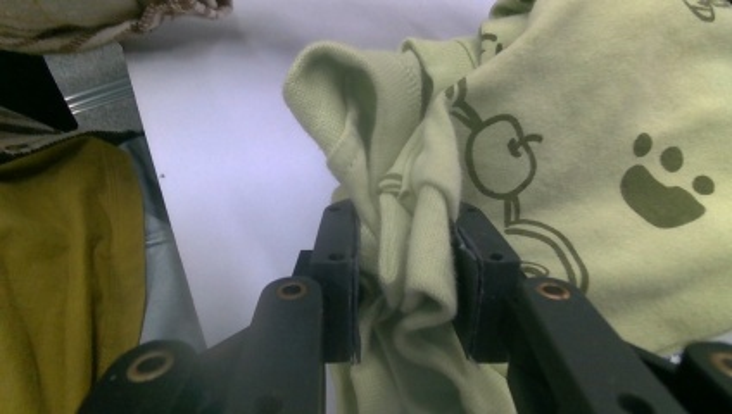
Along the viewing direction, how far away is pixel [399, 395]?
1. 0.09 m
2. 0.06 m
1.
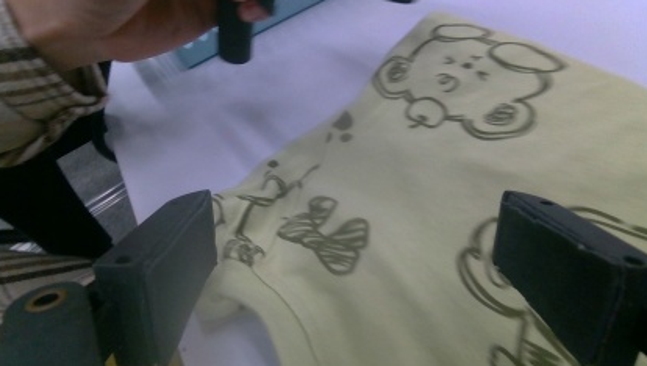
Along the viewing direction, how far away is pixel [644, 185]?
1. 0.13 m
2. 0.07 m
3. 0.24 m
1.
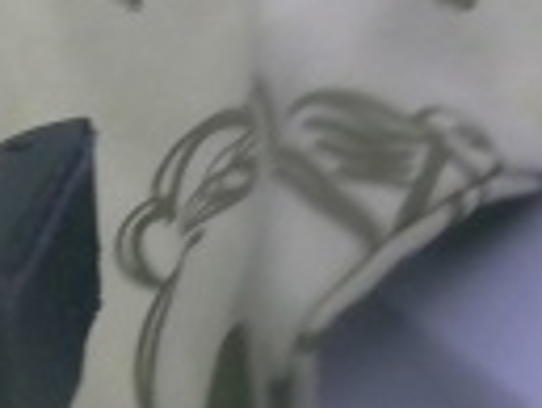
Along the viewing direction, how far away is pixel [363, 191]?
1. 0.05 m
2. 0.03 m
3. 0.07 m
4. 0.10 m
4.
